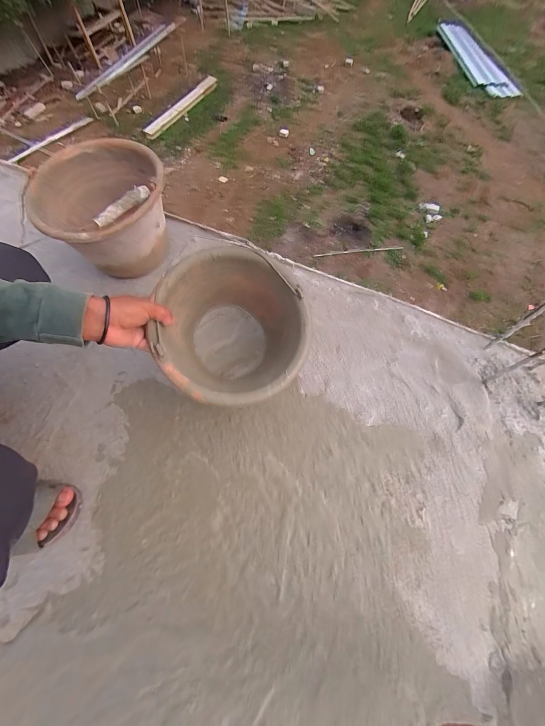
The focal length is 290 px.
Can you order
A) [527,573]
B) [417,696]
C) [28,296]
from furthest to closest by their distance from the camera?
[527,573] → [417,696] → [28,296]

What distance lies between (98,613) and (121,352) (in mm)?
450

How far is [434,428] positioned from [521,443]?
0.16m

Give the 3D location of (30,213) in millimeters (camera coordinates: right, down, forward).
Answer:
(-465, -290, 536)

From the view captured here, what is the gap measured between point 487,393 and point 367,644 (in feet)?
1.56

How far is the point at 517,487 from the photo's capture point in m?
0.54

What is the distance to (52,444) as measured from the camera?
1.873ft

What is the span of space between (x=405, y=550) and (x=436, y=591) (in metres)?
0.06

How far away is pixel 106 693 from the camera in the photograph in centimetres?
43.4

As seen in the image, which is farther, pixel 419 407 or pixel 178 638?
pixel 419 407

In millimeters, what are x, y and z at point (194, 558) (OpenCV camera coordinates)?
(-128, 318, 497)

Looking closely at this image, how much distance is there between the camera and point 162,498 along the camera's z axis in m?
0.53

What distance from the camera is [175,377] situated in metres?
0.43

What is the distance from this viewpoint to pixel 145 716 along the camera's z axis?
0.43 m

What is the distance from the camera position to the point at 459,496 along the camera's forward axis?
53.0 cm

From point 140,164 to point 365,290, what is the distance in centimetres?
59.5

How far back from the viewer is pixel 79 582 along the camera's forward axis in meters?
0.48

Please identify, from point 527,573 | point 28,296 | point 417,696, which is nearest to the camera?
point 28,296

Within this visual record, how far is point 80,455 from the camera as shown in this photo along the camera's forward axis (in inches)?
22.07

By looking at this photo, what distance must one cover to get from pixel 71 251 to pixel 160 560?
823 mm

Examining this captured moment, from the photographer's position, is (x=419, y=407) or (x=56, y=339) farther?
(x=419, y=407)

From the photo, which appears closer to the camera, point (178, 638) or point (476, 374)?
point (178, 638)

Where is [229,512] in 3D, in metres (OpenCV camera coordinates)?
(-0.075, 0.254, 0.520)
